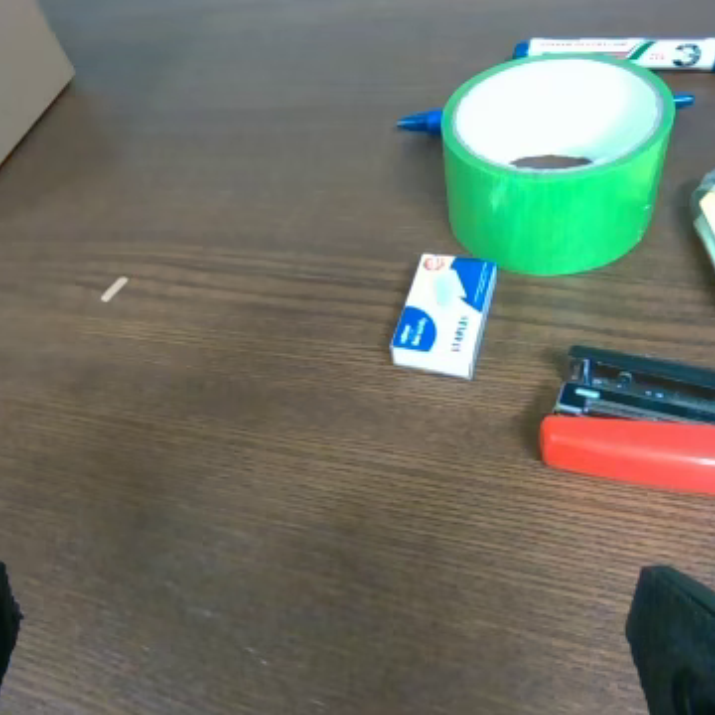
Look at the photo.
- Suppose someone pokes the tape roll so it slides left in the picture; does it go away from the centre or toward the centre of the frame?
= toward the centre
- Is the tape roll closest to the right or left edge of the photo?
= right
